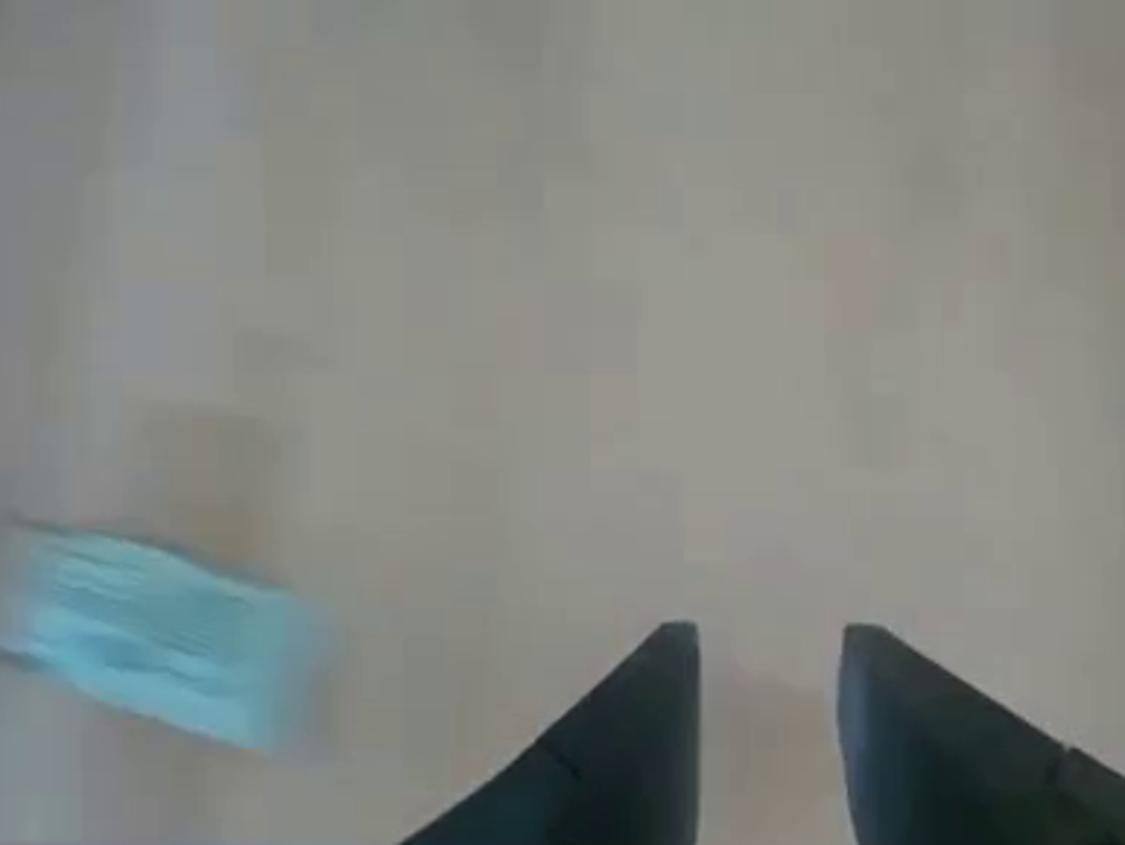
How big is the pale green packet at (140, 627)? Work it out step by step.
Real span ≈ 6.4 cm
Edges: (10, 584), (310, 684)
Span in the image = √((310 - 10)² + (684 - 584)²) = 316 px
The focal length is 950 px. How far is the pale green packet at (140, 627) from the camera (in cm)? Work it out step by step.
Distance = focal length × real span / span in the image = 950 × 6.4 / 316 = 19.2 cm
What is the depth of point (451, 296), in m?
0.206
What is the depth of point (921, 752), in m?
0.082
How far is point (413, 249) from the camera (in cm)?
20.6
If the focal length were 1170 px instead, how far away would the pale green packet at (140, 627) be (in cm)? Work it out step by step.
Distance = focal length × real span / span in the image = 1170 × 6.4 / 316 = 23.7 cm
